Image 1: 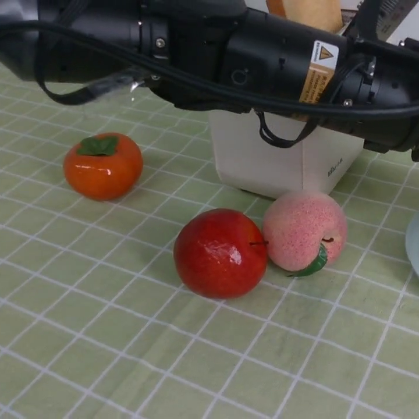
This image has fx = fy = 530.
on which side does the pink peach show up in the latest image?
right
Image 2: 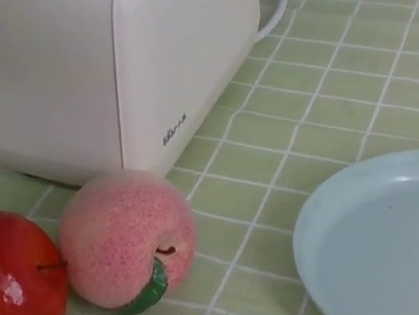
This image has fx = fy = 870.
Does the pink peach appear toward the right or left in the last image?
left
